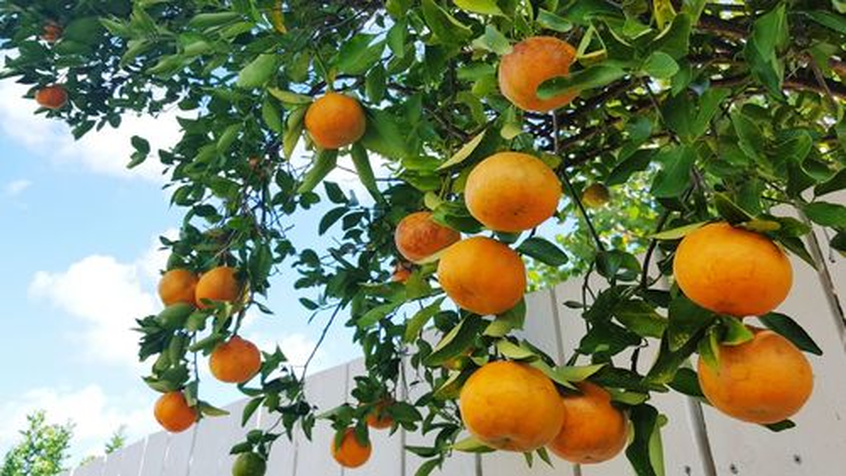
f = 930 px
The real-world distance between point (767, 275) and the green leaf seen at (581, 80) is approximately 188 mm.
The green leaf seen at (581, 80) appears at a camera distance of 673 mm.
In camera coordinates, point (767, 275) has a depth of 618 mm.
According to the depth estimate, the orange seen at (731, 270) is 611 mm from the camera.
